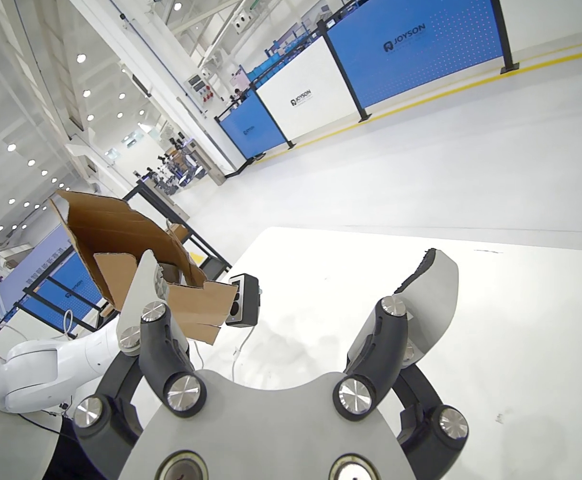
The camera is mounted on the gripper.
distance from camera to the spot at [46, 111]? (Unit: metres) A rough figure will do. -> 3.31 metres
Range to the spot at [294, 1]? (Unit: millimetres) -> 3038 millimetres
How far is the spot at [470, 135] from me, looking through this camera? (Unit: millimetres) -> 1489 millimetres
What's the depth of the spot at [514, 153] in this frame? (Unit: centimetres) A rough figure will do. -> 119 centimetres
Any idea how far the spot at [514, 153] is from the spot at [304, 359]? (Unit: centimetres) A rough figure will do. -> 159 centimetres
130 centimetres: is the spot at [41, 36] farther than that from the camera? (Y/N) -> Y
